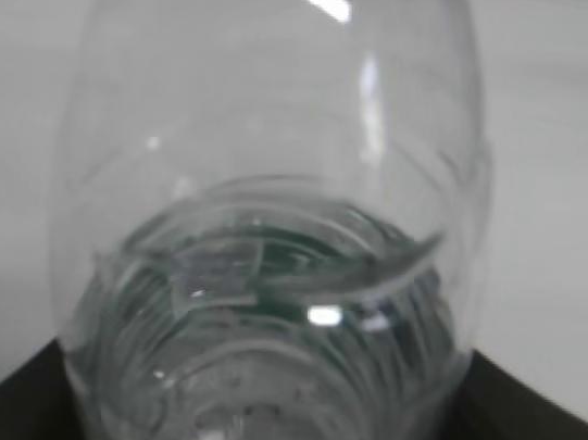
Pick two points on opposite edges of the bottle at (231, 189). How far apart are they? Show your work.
Actual size ≈ 21.0 cm
Endpoints: (53, 189), (489, 189)
Apparent size = 489 - 53 = 436 px
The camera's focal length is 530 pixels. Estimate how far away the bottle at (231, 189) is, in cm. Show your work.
Distance = focal length * actual size / apparent size = 530 * 21.0 / 436 = 25.5 cm
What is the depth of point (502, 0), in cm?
45.2
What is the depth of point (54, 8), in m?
0.480
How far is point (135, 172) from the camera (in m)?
0.273
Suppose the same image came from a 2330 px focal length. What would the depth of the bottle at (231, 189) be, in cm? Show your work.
Distance = focal length * actual size / apparent size = 2330 * 21.0 / 436 = 112.2 cm
